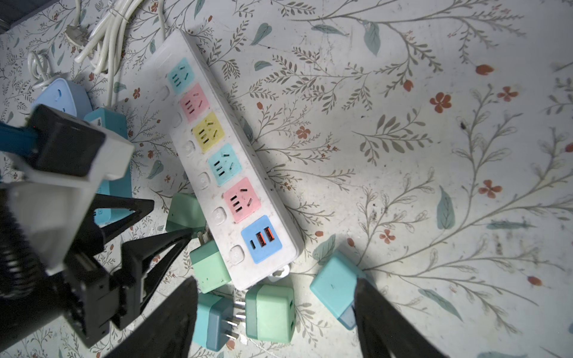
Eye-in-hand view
Q1. sideways move needed to align with the pale blue square socket block near x=333, y=286, in centimeters? Roughly is fine. Just the number. Count right as positive.
A1. 5

Q2. End effector frame, image vertical: up or down toward the green plug near x=269, y=301?
A2. down

Q3. How far from the camera would you say the white power strip near x=251, y=225 is, in centimeters? Roughly is fine. Just the number.
A3. 20

Q4. From the fingertips, how far forward (along the gripper axis) is the pale blue square socket block near x=333, y=286, in centimeters? Roughly is fine. Just the number.
A4. 5

Q5. What's the depth to the green plug near x=269, y=301, in centimeters? Roughly is fine. Just the number.
A5. 19

Q6. The white power strip near x=251, y=225 is on the left or the right of the end effector?
A6. left

